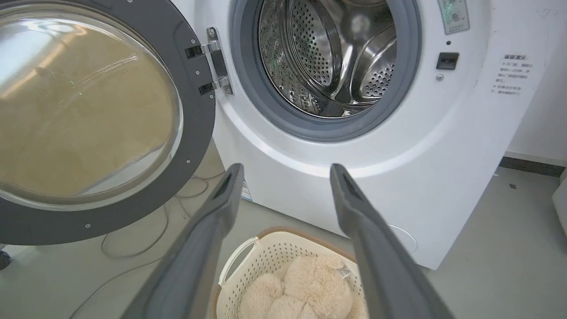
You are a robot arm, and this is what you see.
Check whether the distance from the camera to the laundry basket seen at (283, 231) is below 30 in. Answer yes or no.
yes
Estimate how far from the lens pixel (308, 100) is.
I'd say 76.3 cm.
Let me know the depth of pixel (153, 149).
Its depth is about 42.8 cm.
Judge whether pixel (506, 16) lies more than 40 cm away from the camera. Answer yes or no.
no
